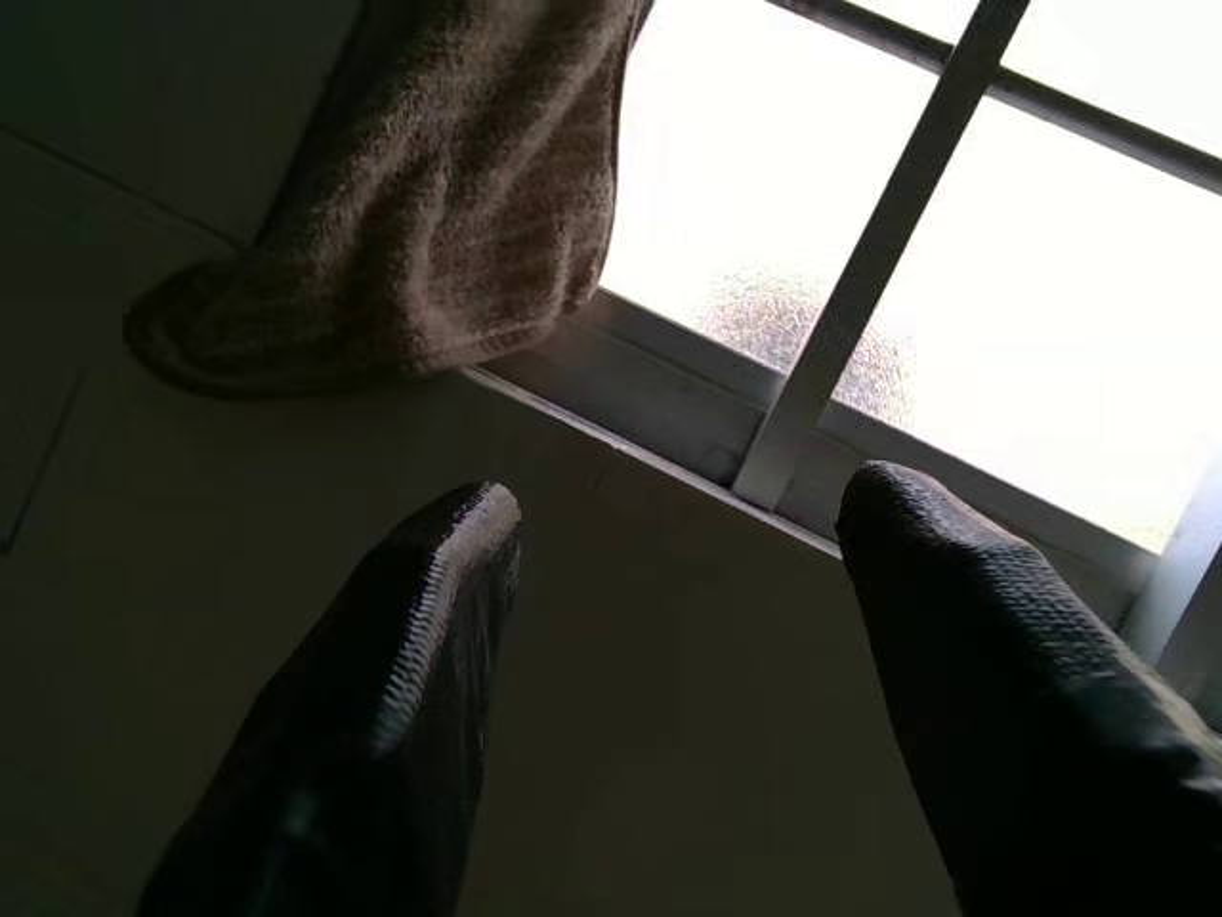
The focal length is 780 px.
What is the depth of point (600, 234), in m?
0.334
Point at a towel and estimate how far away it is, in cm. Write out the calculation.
Location: (447, 228)
Edges: (337, 131), (555, 322)
Size in the image = √((555 - 337)² + (322 - 131)²) = 290 px
Actual size ≈ 10.7 cm
Depth = focal length · actual size / size in the image = 780 · 10.7 / 290 = 28.8 cm
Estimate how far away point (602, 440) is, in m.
0.276
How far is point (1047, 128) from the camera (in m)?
0.345
